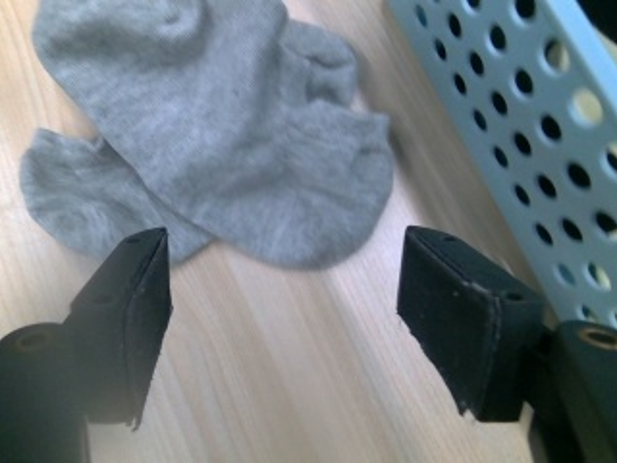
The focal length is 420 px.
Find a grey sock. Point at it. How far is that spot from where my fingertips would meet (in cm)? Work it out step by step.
Where the fingertips would meet: at (281, 255), depth ~ 11.2 cm
Grey sock: at (255, 155), depth ~ 17.2 cm
Forward = object depth - fingertip depth = 17.2 - 11.2 = 6.0 cm
Right of the fingertips ~ -0.6 cm
Down from the fingertips ~ -3.8 cm
Straight-line distance = sqrt(forward**2 + right**2 + down**2) = sqrt(6.0**2 + (-0.6)**2 + (-3.8)**2) = 7.1 cm
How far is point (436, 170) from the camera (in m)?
0.172
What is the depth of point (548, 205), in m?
0.132
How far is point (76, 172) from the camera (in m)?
0.180
